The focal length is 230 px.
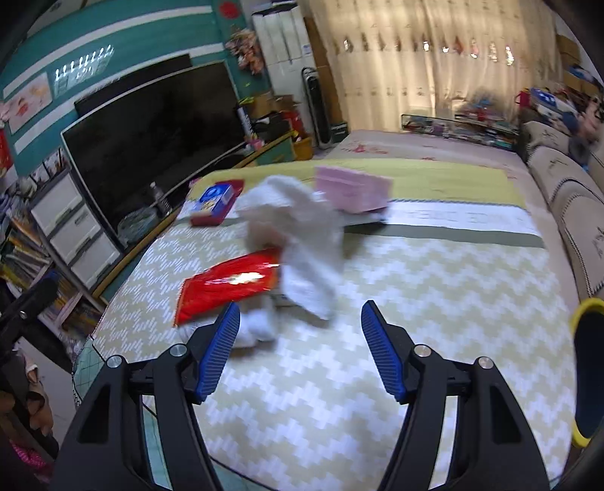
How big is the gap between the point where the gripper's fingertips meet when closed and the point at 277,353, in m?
0.081

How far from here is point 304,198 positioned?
181mm

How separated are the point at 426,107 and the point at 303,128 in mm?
1423

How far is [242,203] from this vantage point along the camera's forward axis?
0.210 meters

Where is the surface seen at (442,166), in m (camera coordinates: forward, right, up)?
(0.302, 0.225, 0.128)

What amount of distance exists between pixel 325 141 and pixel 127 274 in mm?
2168

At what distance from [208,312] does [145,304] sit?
0.521ft

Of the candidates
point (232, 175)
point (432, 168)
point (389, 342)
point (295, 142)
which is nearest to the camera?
point (389, 342)

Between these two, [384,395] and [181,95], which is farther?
[181,95]

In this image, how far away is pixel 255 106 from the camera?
1727mm

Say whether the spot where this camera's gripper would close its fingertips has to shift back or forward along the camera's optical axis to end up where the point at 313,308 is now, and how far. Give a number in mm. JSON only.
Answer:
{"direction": "forward", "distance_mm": 56}

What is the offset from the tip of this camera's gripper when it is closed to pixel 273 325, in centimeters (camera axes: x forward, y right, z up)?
(5.7, -2.3, -2.8)

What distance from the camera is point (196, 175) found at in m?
1.588

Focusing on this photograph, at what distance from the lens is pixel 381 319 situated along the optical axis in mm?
94

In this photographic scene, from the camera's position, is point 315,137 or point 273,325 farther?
point 315,137

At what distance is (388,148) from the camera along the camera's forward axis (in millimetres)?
1696

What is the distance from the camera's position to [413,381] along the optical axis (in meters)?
0.060

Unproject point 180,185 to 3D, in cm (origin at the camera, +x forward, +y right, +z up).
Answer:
(150.2, -87.6, 45.6)

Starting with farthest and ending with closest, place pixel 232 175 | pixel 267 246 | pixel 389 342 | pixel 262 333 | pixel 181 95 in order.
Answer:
pixel 181 95 → pixel 232 175 → pixel 267 246 → pixel 262 333 → pixel 389 342

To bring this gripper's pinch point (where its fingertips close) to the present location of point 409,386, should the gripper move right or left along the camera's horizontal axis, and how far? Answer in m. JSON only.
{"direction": "right", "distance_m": 0.034}

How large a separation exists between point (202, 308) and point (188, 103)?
1.807m

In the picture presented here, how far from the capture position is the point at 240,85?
6.095ft

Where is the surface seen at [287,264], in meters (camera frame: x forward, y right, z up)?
(0.197, -0.010, -0.015)

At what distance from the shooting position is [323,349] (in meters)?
0.180

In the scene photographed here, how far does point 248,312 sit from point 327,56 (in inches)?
113.81

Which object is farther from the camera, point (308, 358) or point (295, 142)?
point (295, 142)

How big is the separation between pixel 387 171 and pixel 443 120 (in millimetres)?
2266
